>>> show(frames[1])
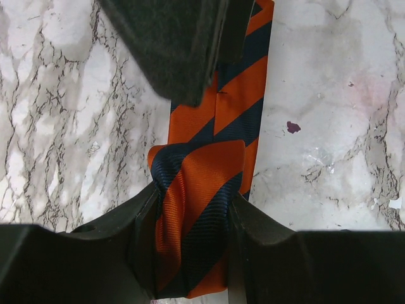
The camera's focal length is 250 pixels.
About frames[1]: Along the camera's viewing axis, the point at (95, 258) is 5 cm out.
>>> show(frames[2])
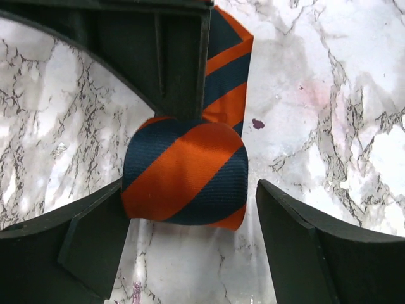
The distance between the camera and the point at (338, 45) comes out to 21 cm.
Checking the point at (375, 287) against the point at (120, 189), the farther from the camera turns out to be the point at (120, 189).
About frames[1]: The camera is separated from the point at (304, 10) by 18 cm.
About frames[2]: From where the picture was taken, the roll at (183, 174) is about 11 cm away.
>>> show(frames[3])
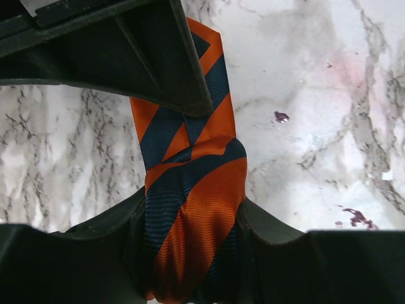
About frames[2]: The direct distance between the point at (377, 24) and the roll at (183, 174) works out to 24 cm.
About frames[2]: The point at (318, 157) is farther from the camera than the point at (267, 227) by 6 cm.
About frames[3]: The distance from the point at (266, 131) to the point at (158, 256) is 11 cm.
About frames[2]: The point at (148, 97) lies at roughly 15 cm from the camera.
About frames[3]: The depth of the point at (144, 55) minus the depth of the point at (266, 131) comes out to -5 cm.
